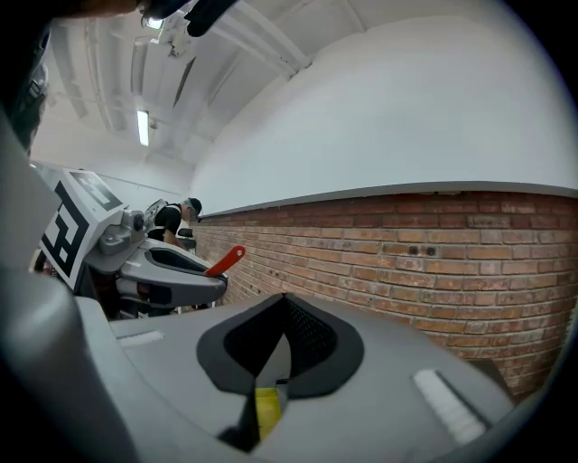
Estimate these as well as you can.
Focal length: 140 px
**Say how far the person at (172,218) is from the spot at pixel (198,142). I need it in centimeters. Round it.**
Somewhere around 232 cm.

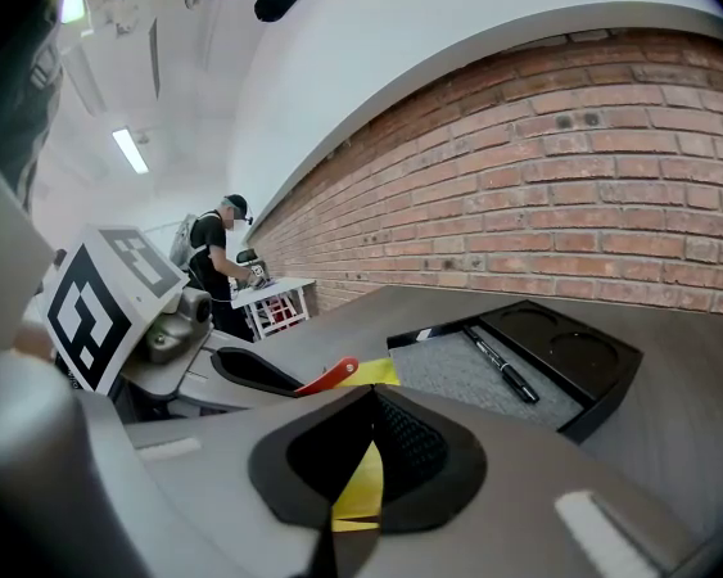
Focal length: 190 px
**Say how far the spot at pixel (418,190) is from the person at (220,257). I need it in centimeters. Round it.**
Somewhere around 123 cm.

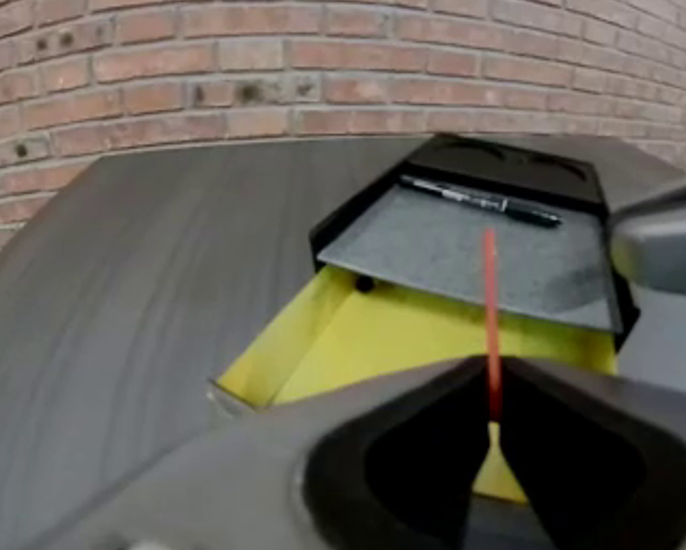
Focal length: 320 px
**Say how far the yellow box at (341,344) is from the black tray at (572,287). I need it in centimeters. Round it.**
Somewhere around 16 cm.

